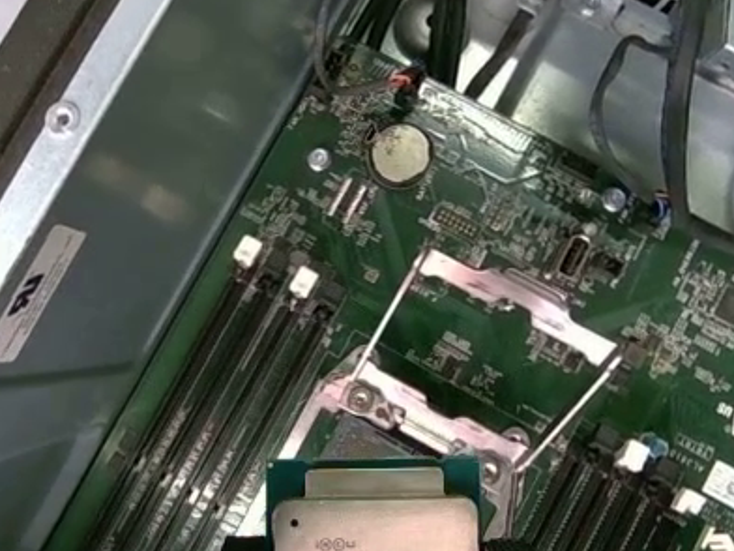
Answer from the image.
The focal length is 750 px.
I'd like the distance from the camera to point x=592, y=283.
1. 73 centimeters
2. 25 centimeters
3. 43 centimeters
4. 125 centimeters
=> 2. 25 centimeters
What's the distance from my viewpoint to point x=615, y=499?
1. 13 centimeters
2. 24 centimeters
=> 2. 24 centimeters
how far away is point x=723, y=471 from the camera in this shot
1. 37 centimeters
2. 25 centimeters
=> 2. 25 centimeters
